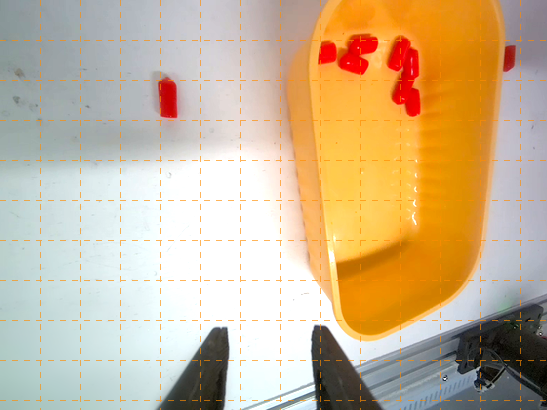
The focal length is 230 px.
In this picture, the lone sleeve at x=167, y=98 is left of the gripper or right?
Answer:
left
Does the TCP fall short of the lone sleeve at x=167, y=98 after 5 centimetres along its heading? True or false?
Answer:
true
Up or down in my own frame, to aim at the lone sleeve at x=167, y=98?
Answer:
up
